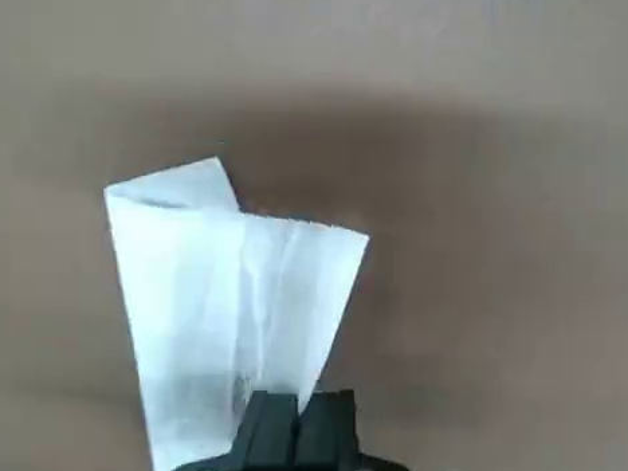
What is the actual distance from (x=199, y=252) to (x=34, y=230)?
0.185 feet

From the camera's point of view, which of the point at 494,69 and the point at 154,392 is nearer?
the point at 494,69

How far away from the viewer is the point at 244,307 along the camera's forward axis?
0.515 feet

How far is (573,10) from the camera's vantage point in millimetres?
137

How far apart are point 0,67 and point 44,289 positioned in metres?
0.070

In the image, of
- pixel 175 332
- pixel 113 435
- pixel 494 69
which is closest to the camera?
pixel 494 69

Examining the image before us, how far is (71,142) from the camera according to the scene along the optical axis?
159 millimetres

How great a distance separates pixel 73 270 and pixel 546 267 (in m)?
0.153

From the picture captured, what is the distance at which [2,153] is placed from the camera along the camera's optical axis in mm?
162

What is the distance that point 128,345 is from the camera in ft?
0.590

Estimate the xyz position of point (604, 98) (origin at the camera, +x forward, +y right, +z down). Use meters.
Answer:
(0.143, 0.082, -0.039)

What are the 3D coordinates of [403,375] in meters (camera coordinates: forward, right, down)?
(0.175, 0.031, 0.048)

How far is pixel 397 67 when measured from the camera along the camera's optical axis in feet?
0.477

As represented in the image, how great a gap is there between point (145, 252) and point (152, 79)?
51 mm

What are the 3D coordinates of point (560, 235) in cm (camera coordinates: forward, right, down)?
(15.6, 7.6, 0.0)

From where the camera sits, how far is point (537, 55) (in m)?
0.141

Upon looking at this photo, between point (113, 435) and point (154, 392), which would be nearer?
point (154, 392)

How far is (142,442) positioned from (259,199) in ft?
0.344

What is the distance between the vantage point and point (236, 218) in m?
0.155

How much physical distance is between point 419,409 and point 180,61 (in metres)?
0.137

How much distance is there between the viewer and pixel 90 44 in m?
0.150

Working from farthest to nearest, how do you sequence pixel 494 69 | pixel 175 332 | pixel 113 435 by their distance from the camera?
pixel 113 435 → pixel 175 332 → pixel 494 69
